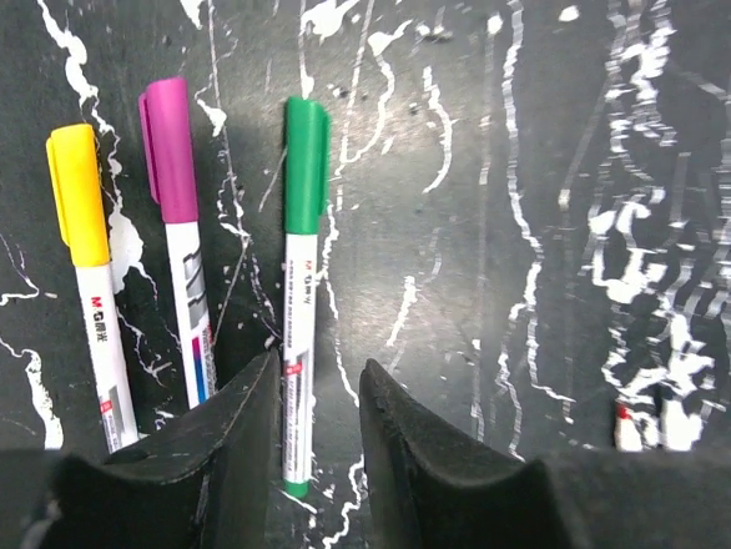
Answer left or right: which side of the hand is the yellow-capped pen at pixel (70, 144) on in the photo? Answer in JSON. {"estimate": "left"}
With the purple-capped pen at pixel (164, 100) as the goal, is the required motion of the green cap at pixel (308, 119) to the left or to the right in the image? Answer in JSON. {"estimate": "left"}
